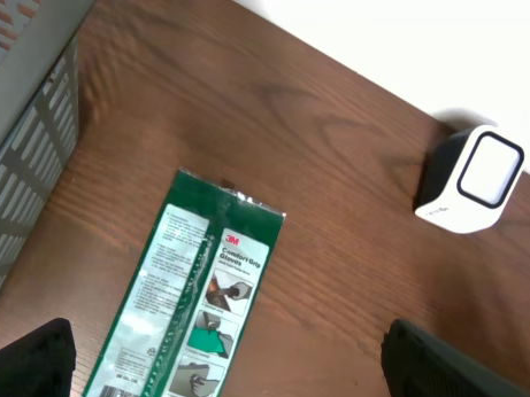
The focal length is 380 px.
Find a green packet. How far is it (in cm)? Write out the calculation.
Pixel: (175, 334)
Edges: (127, 289), (241, 336)
Apparent size = √((241 − 127)² + (336 − 289)²) = 123 px
Real size ≈ 13.6 cm
Depth = focal length × real size / apparent size = 380 × 13.6 / 123 = 42.0 cm
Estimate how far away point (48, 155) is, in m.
0.281
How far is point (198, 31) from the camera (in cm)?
47.8
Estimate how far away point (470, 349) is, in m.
0.503
